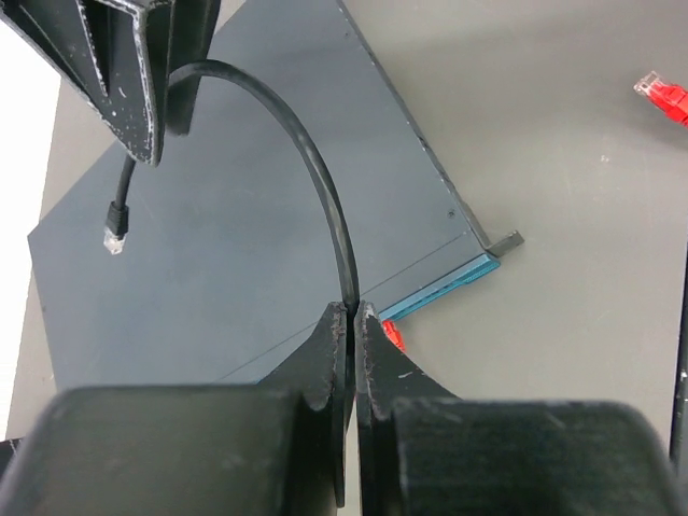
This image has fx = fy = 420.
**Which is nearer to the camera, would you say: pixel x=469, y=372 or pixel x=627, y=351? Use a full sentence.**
From the camera's viewpoint, the closer of pixel x=469, y=372 and pixel x=627, y=351 is pixel x=627, y=351.

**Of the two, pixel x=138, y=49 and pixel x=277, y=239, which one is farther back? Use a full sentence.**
As for pixel x=138, y=49 and pixel x=277, y=239, the farther away is pixel x=277, y=239.

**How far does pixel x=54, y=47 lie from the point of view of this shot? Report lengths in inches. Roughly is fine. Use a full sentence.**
Relative to the camera, pixel x=54, y=47 sits at a depth of 7 inches.

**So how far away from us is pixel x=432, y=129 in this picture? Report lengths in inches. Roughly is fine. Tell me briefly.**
The picture puts pixel x=432, y=129 at a depth of 12 inches.

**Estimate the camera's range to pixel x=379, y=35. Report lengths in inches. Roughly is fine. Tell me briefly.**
The picture puts pixel x=379, y=35 at a depth of 13 inches.

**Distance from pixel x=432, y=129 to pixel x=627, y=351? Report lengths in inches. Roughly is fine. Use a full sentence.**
Measured in 3D, the distance from pixel x=627, y=351 to pixel x=432, y=129 is 7 inches.

